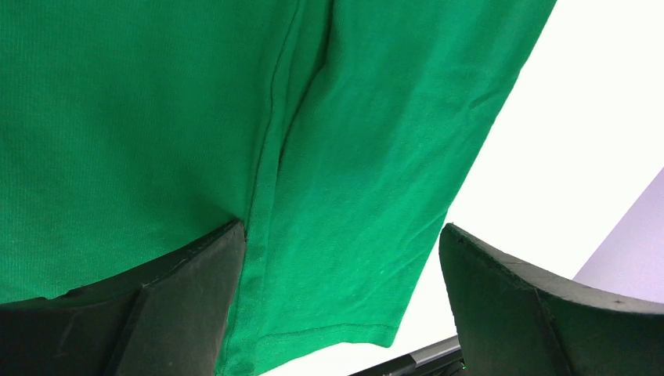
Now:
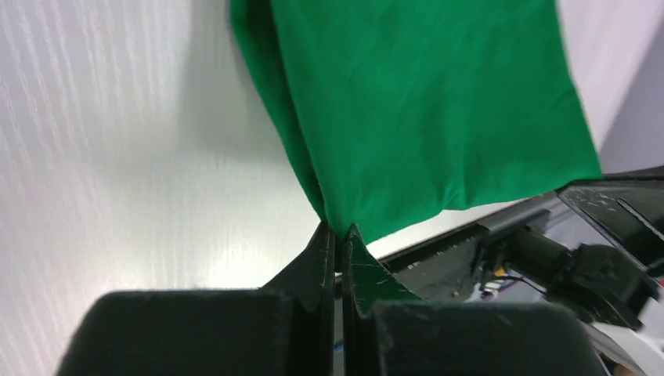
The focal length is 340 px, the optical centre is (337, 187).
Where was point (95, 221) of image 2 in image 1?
out of view
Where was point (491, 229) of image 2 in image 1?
[418, 362]
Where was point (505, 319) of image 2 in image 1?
on the gripper
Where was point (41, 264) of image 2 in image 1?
out of view
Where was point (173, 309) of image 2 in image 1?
on the gripper
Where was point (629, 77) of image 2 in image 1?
[625, 209]
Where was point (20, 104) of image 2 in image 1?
out of view
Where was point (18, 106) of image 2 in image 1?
out of view
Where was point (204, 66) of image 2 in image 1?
out of view
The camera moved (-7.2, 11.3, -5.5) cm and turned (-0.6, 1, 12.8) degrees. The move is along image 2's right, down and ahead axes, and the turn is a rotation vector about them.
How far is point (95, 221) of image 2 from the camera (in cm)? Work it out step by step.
Same point in image 1: out of view, so can't triangulate
Depth by eye ≈ 14.9 cm
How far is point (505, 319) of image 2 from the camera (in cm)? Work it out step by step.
Same point in image 1: it moves with the camera, so can't triangulate
Depth by eye ≈ 3.2 cm
